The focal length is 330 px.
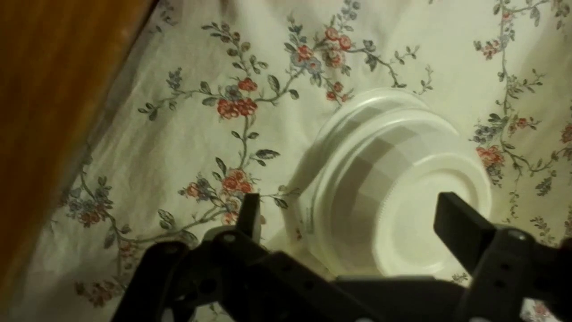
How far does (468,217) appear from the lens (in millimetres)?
132

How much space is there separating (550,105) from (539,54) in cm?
5.1

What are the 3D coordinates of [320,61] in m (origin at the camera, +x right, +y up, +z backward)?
(0.022, 0.071, -0.228)

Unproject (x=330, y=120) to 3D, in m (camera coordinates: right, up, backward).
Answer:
(0.030, 0.031, -0.235)

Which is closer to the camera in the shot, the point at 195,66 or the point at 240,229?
the point at 240,229

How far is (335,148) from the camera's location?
225 millimetres

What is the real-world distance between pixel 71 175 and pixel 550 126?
15.98 inches

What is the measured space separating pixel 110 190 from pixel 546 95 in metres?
0.379

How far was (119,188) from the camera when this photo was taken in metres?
0.205

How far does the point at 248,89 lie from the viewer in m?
0.215

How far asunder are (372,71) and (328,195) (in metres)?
0.100

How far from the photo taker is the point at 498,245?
0.356 ft

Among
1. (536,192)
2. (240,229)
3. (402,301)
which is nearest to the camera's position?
(402,301)

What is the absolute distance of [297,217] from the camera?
0.757 feet

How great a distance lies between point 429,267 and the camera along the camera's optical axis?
21.8cm

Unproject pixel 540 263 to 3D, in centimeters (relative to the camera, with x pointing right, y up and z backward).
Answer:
(8.5, -3.3, -11.0)

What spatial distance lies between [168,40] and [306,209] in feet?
0.455

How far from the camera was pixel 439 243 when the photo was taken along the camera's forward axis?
0.711 ft

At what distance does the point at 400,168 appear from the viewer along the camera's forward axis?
194 millimetres

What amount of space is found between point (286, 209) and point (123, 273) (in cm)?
11.1

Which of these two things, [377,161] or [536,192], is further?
[536,192]

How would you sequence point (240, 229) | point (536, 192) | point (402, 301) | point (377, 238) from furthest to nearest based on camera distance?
point (536, 192) → point (377, 238) → point (240, 229) → point (402, 301)
